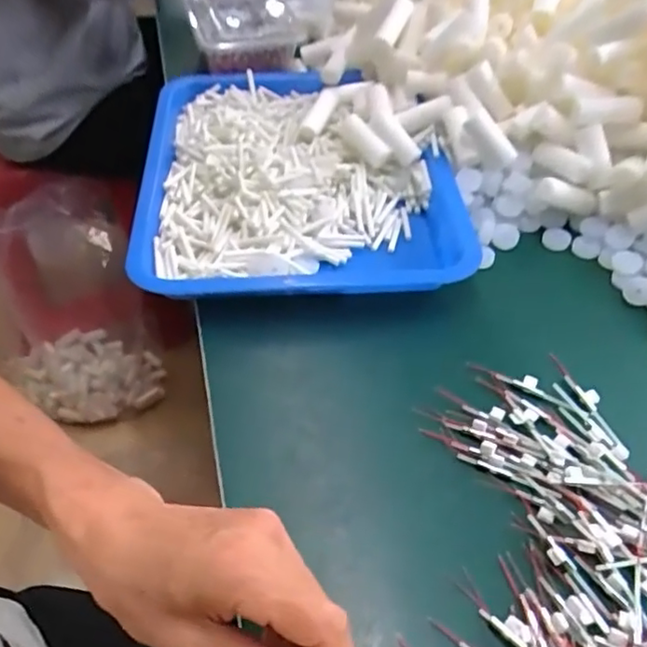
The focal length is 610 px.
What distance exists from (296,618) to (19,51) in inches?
36.38

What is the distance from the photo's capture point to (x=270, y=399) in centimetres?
40.8

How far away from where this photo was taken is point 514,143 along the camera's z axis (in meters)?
0.543

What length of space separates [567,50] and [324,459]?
0.389m

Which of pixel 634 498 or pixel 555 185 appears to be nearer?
pixel 634 498

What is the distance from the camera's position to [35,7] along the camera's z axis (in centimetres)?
84.3

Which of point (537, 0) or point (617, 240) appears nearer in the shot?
point (617, 240)

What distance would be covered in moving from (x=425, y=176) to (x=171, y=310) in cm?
81.0

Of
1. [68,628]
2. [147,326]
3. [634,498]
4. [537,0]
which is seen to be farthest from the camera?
[147,326]

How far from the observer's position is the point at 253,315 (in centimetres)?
45.8

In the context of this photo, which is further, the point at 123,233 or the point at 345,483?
the point at 123,233

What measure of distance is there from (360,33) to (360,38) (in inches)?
0.62

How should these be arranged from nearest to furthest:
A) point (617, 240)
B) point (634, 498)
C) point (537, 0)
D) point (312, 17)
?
1. point (634, 498)
2. point (617, 240)
3. point (537, 0)
4. point (312, 17)

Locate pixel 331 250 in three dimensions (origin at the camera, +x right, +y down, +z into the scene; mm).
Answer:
(5, -57, 490)

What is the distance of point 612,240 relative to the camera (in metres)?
0.501

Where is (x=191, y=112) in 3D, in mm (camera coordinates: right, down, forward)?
(-133, -210, 610)

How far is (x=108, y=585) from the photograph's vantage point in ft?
0.796

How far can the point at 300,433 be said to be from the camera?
391 mm

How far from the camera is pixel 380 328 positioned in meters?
0.456

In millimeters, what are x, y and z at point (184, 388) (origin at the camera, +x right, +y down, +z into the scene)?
(-302, 141, 1285)

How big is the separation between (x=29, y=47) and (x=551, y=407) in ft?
2.869

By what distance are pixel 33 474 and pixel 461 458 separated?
0.243 meters

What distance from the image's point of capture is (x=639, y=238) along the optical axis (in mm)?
499
